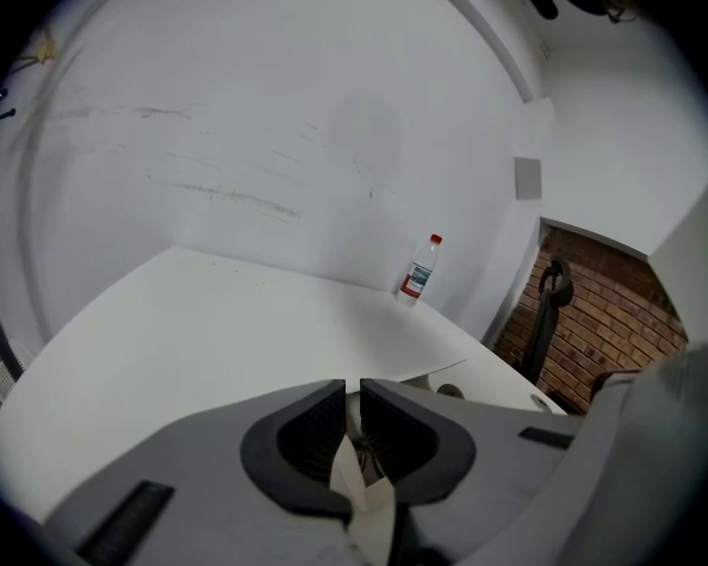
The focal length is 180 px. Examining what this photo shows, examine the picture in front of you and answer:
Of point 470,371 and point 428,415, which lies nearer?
point 428,415

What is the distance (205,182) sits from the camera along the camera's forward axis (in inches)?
11.59

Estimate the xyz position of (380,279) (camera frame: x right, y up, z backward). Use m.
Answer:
(0.088, 0.012, -0.588)

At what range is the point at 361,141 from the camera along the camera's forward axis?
39.5 centimetres

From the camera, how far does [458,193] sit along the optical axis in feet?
1.942

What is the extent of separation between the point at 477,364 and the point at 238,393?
45.8 cm

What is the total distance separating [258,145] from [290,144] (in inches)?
2.83

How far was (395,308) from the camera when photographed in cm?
49.7

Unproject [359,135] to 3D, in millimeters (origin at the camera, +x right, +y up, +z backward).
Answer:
(14, 380, -386)

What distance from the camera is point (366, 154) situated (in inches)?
16.32

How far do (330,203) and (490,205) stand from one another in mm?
785

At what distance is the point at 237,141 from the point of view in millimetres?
289

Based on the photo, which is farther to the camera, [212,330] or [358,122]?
[358,122]

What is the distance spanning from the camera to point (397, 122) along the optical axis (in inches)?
15.91

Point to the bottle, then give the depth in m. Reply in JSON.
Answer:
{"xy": [420, 268], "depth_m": 0.507}

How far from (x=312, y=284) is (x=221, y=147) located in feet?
1.251

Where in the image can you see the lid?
(449, 391)

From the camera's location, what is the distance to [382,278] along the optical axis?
58.7 cm
